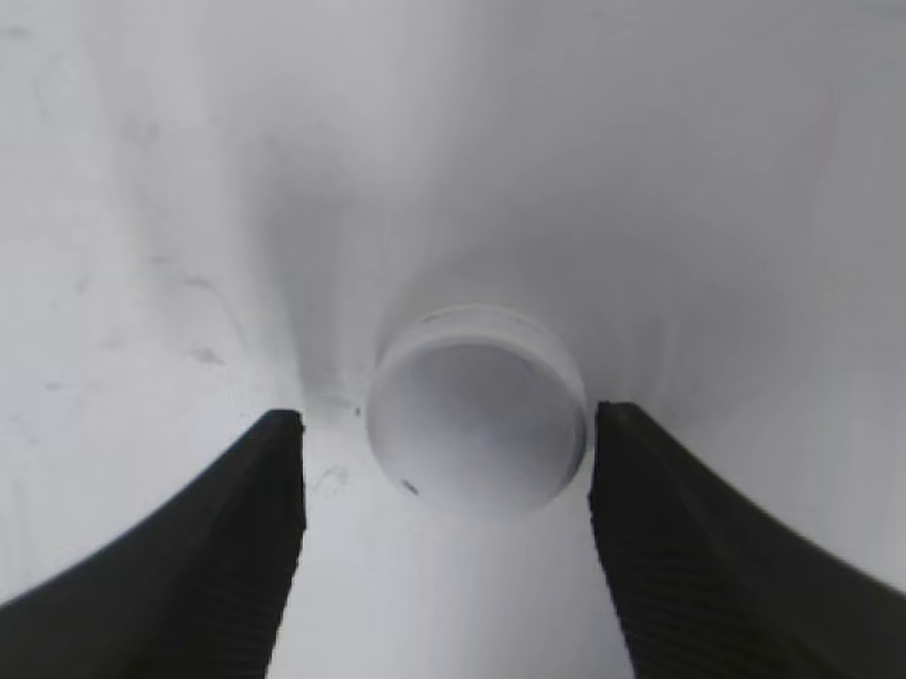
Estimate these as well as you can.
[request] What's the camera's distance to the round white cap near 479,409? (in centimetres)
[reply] ~10.7 centimetres
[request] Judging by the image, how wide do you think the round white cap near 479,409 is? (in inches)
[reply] ~1.4 inches
